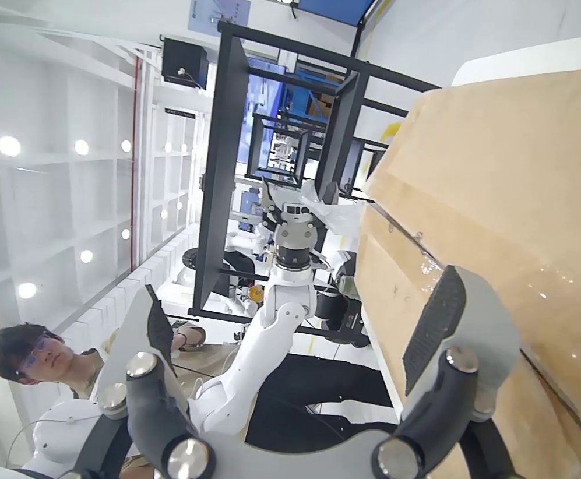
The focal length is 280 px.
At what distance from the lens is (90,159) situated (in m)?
4.557

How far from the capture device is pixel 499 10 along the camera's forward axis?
122.5cm

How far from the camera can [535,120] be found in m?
0.141

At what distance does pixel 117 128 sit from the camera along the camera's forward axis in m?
5.009

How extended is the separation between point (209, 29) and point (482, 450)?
12.638ft

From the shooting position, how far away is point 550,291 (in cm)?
11.5

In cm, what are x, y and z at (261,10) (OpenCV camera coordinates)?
(-31.6, -235.4, 292.3)

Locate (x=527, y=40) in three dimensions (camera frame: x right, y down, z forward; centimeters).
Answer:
(94.5, -80.4, 103.0)

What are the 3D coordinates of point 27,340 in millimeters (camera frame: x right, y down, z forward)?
(-838, 321, 873)

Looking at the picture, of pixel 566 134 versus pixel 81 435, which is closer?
pixel 566 134

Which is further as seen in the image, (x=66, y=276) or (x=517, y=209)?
(x=66, y=276)

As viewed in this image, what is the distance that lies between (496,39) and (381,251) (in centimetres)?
154.7

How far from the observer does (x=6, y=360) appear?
832 millimetres

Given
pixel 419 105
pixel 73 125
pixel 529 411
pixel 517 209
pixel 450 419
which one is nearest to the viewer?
pixel 450 419

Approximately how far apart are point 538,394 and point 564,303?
41 mm

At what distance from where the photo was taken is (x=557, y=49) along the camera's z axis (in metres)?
0.293

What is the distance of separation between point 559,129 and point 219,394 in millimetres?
588

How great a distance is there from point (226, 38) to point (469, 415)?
0.784m

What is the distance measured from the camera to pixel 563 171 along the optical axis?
0.399 feet

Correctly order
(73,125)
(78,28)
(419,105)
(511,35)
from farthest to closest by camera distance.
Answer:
(73,125) → (78,28) → (511,35) → (419,105)

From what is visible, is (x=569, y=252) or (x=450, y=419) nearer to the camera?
(x=450, y=419)

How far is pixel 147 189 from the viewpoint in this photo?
5215 millimetres

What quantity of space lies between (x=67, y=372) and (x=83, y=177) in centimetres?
459.2
